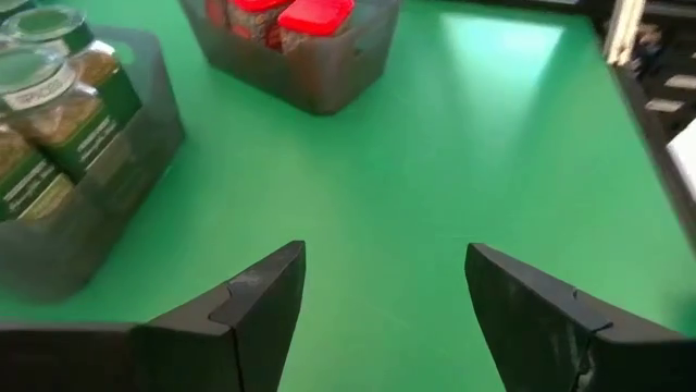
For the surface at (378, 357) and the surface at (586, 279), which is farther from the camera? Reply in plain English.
The surface at (586, 279) is farther.
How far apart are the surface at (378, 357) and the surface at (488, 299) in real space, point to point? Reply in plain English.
Best guess: 14.0 cm.
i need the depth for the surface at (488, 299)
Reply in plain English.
The surface at (488, 299) sits about 9.0 cm away.
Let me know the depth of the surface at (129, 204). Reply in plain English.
The camera is 25.8 cm from the surface at (129, 204).
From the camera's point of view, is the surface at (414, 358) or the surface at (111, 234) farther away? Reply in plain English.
The surface at (111, 234) sits farther back.
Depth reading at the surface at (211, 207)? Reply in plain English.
27.2 cm.
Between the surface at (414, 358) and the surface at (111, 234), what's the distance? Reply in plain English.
About 22.1 cm.
